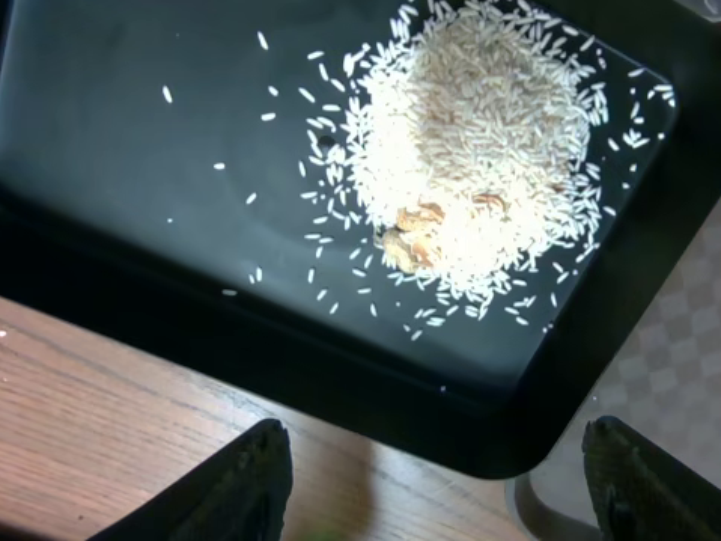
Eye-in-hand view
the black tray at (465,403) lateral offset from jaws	Right by 1.6 centimetres
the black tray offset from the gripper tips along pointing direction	11.5 centimetres
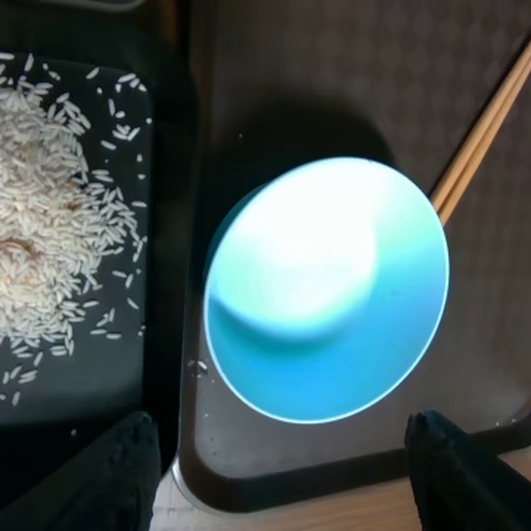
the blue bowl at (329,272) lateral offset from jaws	Right by 2.7 centimetres
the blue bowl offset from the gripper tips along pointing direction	15.5 centimetres
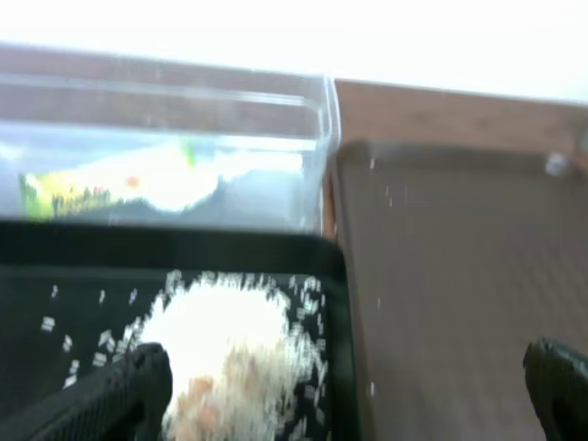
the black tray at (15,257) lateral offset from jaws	Left by 23.1 centimetres
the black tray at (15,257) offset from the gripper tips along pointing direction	16.5 centimetres
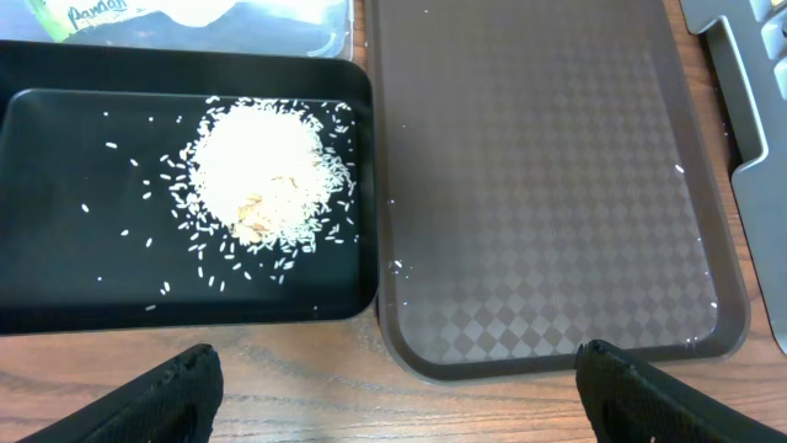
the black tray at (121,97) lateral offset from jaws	Left by 20.8 centimetres
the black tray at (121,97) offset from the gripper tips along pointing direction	23.9 centimetres
